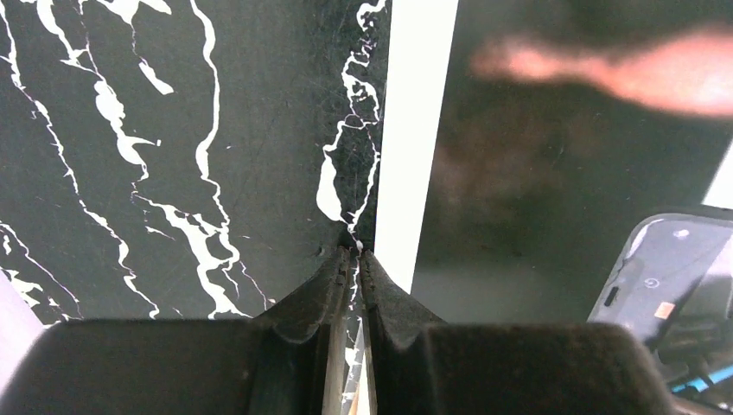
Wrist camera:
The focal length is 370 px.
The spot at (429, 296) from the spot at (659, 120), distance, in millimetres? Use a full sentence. The vector from the spot at (429, 296) to the spot at (659, 120) has a length of 100 mm.
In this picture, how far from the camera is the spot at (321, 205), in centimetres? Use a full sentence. The distance between the lens and the spot at (321, 205) is 13.5 cm.
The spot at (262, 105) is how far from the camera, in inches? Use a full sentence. The spot at (262, 105) sits 4.5 in from the camera.
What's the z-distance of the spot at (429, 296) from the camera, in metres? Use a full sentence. In camera coordinates, the spot at (429, 296) has a depth of 0.160 m.
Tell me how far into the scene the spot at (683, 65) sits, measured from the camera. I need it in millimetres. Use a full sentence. Seen from the camera, the spot at (683, 65) lies at a depth of 98 mm.
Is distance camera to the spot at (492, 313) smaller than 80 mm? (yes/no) no
